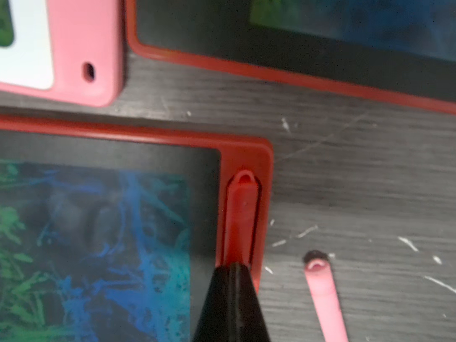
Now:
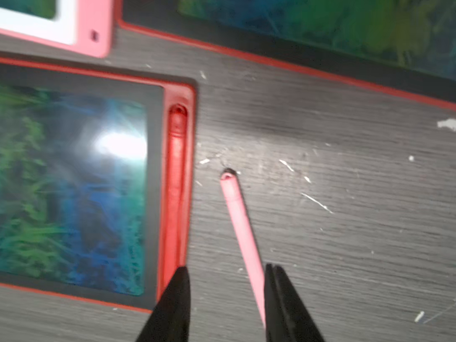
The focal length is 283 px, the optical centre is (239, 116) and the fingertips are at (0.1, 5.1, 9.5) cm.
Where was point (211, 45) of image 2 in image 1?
[309, 77]
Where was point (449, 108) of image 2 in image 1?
out of view
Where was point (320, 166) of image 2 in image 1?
out of view
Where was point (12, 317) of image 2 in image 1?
out of view
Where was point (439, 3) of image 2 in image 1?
out of view
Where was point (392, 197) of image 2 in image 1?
out of view
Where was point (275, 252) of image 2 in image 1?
[373, 341]
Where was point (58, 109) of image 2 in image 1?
[41, 188]
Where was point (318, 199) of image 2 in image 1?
[448, 282]
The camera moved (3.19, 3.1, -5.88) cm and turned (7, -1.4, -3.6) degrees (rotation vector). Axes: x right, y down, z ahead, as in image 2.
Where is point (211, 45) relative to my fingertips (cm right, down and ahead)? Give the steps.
Same point in image 1: (309, 77)
Lens distortion: small
Without the rotation = (309, 77) rotated by (-7, 1.4, 3.6) degrees = (317, 116)
Parallax in x = 317 − 211 = 106 px
Pixels from centre = 317 − 239 = 78 px
Depth = (focal length × move right − pixels from centre × move ahead) / parallax = (283 × 3.19 − 78 × (-5.88)) / 106 = (902.77 − (-458.64)) / 106 = 1361.41 / 106 = 12.8 cm
Right of the camera ≈ -1.2 cm
Down from the camera ≈ -3.0 cm
From the fingertips = (right, down, depth) − fingertips = (-1.2, -3.0, 12.8) − (0.1, 5.1, 9.5) = (-1.3, -8.1, 3.3) cm
Is that point where the fingertips would close? no
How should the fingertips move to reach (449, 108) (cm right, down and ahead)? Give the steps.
Same point in image 1: out of view, so can't triangulate
Depth ≈ 12.7 cm
Right of the camera = (x − centre x) × depth / focal length = (449 − 239) × 12.7 / 283 = 9.4 cm
Down from the camera = (y − centre y) × depth / focal length = (108 − 116) × 12.7 / 283 = -0.4 cm
From the fingertips = (right, down, depth) − fingertips = (9.4, -0.4, 12.7) − (0.1, 5.1, 9.5) = (9.3, -5.5, 3.2) cm
Is that point where the fingertips would close? no
